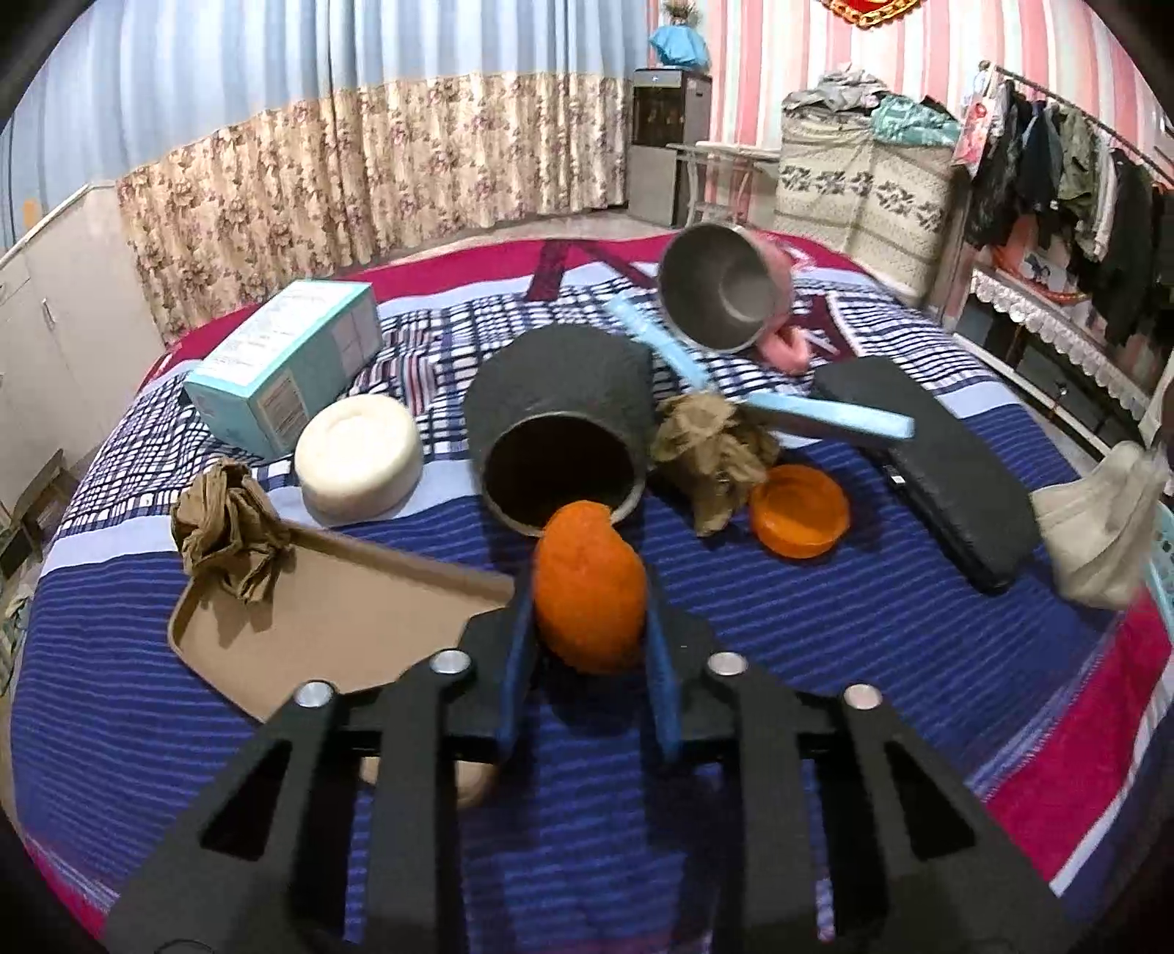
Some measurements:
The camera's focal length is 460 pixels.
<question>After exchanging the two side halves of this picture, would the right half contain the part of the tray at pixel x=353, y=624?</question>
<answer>Yes.</answer>
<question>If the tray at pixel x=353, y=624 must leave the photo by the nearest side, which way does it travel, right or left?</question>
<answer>Left.</answer>
